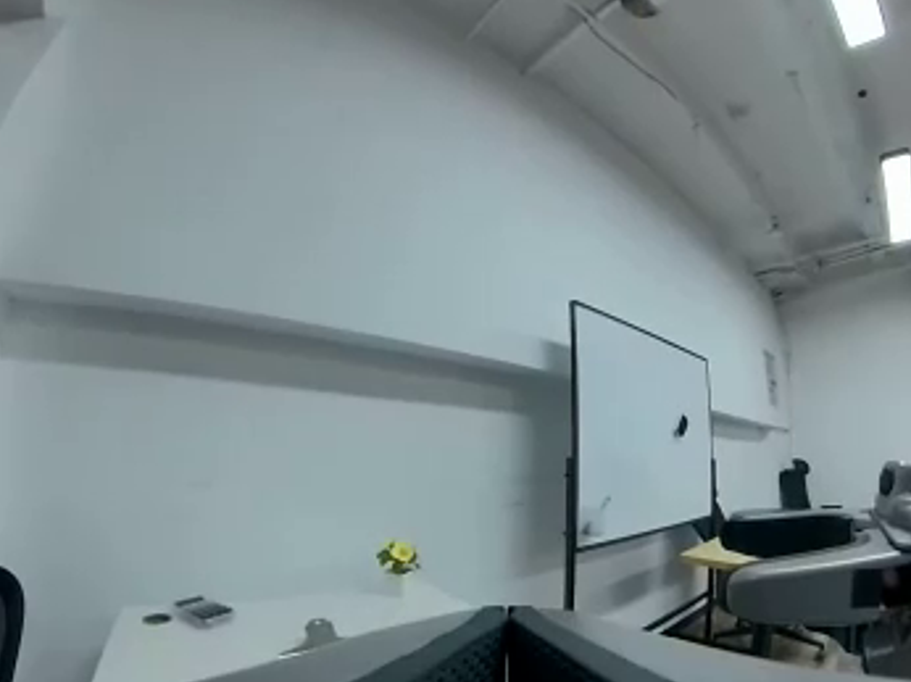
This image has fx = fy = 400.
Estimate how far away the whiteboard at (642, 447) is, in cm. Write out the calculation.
Physical span: about 88.0 cm
Endpoints: (641, 329), (644, 532)
Span in pixels = sqrt((644 - 641)^2 + (532 - 329)^2) = 203 px
Distance = focal length * physical span / span in pixels = 400 * 88.0 / 203 = 173.4 cm
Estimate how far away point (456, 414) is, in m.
1.42
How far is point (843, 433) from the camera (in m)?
3.58
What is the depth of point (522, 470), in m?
1.58
